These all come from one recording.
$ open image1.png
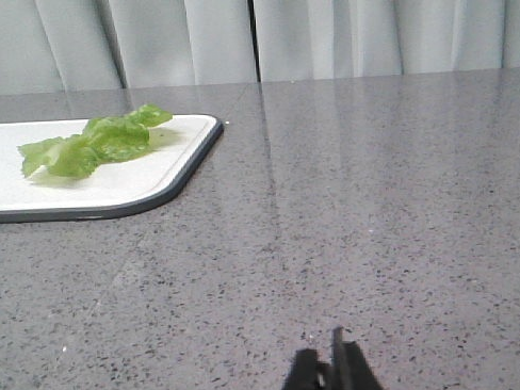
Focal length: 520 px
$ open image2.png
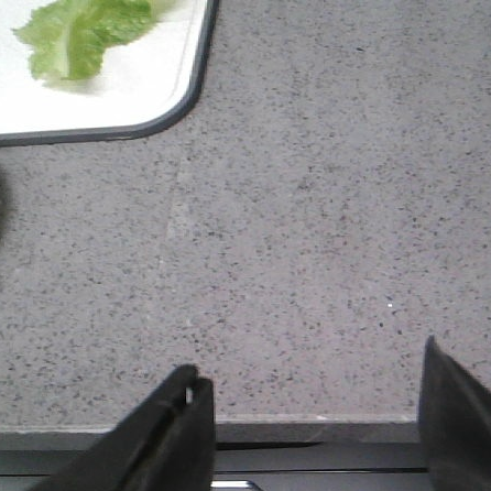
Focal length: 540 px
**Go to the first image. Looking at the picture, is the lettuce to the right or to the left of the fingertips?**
left

